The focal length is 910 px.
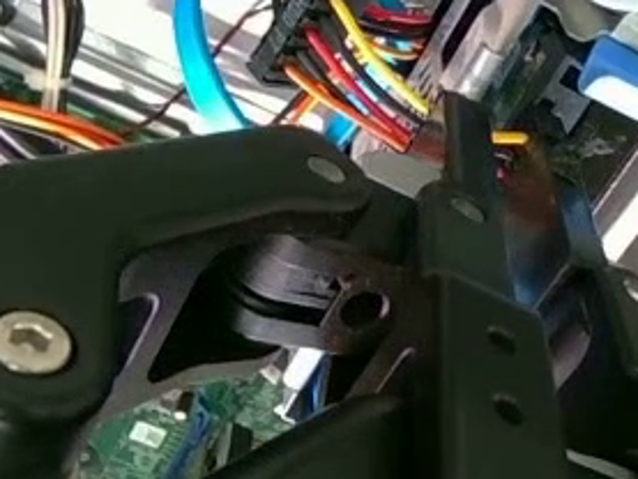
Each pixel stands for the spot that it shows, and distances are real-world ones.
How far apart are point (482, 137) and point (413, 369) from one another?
0.201ft

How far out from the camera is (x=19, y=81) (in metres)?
0.31

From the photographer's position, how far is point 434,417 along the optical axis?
0.08 m

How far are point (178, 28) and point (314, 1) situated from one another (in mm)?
24

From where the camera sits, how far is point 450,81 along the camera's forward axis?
17.3cm

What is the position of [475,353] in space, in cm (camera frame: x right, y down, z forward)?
(1.5, 1.1, 8.7)

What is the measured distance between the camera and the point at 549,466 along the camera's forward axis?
0.252 ft

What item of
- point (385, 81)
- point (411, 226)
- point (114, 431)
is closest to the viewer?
point (411, 226)

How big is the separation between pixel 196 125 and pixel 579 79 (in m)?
0.20

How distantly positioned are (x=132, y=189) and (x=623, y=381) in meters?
0.06

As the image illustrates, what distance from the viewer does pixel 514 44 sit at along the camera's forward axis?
161 mm

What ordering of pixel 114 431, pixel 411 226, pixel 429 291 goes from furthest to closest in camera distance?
1. pixel 114 431
2. pixel 411 226
3. pixel 429 291

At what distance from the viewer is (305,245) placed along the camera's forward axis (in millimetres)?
109

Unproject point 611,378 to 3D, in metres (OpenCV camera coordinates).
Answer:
(0.035, 0.017, 0.106)

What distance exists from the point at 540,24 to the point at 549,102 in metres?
0.01

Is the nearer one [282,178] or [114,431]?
[282,178]

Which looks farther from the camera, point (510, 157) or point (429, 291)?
point (510, 157)

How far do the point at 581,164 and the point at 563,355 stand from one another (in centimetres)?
5.3

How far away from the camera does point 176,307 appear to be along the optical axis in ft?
0.32

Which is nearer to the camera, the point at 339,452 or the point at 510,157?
the point at 339,452

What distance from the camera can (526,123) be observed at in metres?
0.16

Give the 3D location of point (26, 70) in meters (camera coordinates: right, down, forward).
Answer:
(-0.098, -0.057, 0.319)

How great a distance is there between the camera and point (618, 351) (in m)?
0.11
